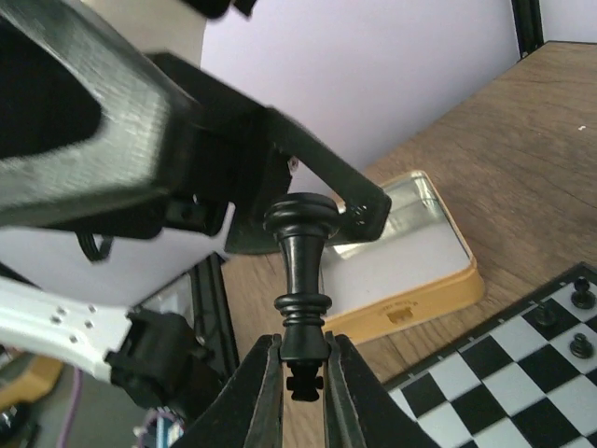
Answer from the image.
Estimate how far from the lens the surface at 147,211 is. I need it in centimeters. 13.8 centimeters
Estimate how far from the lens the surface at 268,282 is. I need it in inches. 22.3 inches
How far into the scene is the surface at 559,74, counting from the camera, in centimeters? 55.6 centimeters
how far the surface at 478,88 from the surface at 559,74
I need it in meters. 0.170 meters
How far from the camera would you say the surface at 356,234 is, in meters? 0.123 meters
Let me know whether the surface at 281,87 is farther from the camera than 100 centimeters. nope
